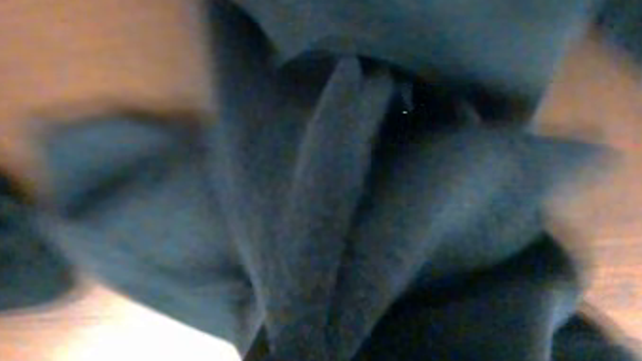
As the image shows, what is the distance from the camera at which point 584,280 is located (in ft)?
0.943

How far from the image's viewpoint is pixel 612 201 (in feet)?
0.905

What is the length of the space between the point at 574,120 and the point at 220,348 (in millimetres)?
221

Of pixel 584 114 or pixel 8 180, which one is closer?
pixel 584 114

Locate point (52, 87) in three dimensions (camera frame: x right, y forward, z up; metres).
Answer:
(-0.150, 0.337, 0.052)

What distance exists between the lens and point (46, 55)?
1.090ft

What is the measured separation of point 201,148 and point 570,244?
0.607 ft

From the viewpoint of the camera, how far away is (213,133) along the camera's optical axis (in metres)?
0.313

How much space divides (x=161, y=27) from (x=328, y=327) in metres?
0.260

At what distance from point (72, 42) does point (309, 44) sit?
14.4 cm

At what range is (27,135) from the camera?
34.9 cm

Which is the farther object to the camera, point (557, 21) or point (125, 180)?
point (125, 180)

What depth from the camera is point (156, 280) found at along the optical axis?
1.123 ft

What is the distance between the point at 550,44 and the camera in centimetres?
25.8

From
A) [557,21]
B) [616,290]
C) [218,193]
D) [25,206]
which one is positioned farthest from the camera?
[25,206]

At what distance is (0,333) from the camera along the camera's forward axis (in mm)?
392

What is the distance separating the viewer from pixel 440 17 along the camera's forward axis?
0.255 m

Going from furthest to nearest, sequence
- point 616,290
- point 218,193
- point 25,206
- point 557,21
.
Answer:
point 25,206
point 218,193
point 616,290
point 557,21

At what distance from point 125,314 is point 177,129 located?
117 millimetres

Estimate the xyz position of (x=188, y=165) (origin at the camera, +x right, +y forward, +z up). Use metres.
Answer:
(-0.070, 0.323, 0.008)

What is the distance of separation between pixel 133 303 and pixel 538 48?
0.256m

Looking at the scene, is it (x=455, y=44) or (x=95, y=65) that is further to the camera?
(x=95, y=65)

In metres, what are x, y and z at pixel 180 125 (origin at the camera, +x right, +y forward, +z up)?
(-0.074, 0.322, 0.029)
